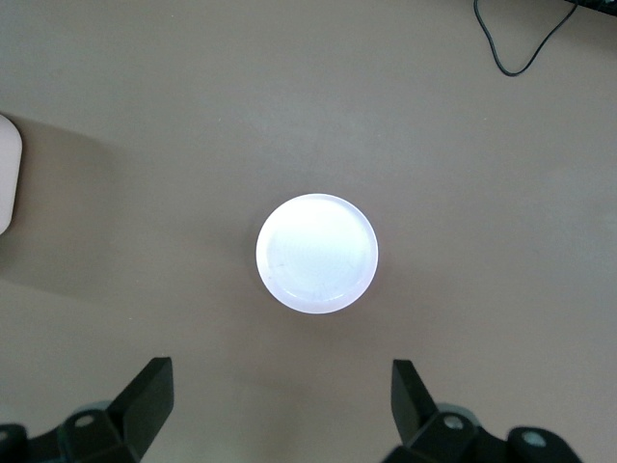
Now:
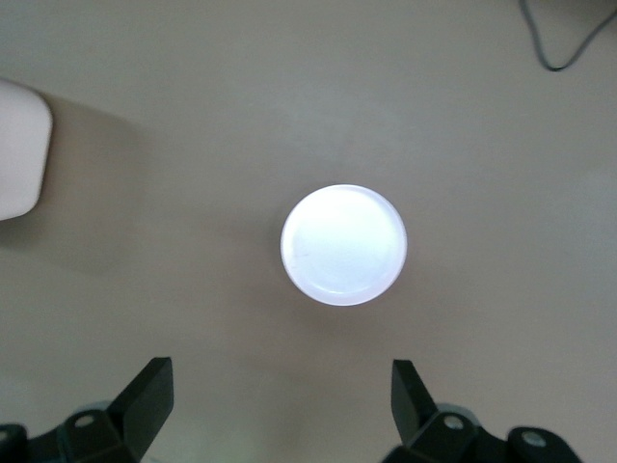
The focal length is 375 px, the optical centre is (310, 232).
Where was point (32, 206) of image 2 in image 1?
[4, 230]
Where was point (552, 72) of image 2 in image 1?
[510, 77]
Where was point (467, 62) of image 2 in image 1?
[427, 70]
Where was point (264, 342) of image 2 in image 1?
[244, 354]
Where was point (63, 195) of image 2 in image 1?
[36, 217]
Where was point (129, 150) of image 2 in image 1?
[101, 170]
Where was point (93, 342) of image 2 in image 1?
[71, 364]
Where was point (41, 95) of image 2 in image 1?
[10, 118]
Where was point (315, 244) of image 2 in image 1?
[290, 254]
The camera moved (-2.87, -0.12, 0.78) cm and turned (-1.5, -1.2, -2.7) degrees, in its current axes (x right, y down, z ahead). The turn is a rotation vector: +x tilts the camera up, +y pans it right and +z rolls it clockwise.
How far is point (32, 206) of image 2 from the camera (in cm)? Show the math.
Same point in image 1: (4, 230)
Lens distortion: small
With the camera's turn undone = (4, 230) rotated by (1.5, 1.2, 2.7) degrees = (17, 206)
Disparity in x = 17 - 32 = -15 px
Pixels from centre = 17 - 310 = -293 px
Depth = (focal length * move right - pixels from centre * move ahead) / disparity = (375 * (-2.87) - (-293) * 0.78) / (-15) = (-1076.25 - (-228.54)) / (-15) = -847.71 / (-15) = 56.5 cm
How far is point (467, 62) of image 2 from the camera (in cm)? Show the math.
Same point in image 1: (427, 70)
Lens distortion: small
With the camera's turn undone = (427, 70) rotated by (1.5, 1.2, 2.7) degrees = (445, 63)
Disparity in x = 445 - 467 = -22 px
Pixels from centre = 445 - 310 = 135 px
Depth = (focal length * move right - pixels from centre * move ahead) / disparity = (375 * (-2.87) - 135 * 0.78) / (-22) = (-1076.25 - 105.3) / (-22) = -1181.55 / (-22) = 53.7 cm
